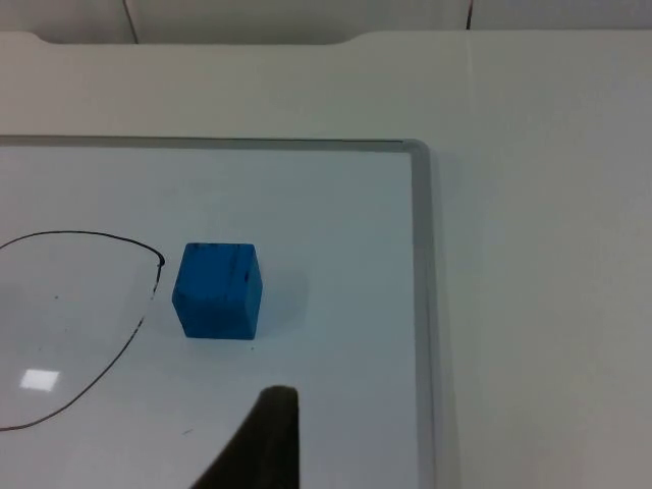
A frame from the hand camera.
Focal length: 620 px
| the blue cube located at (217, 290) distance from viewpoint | 41.3 cm |
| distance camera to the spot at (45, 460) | 39.7 cm |
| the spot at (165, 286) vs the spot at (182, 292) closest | The spot at (182, 292) |
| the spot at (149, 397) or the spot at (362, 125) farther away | The spot at (362, 125) |
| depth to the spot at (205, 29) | 75.7 cm |
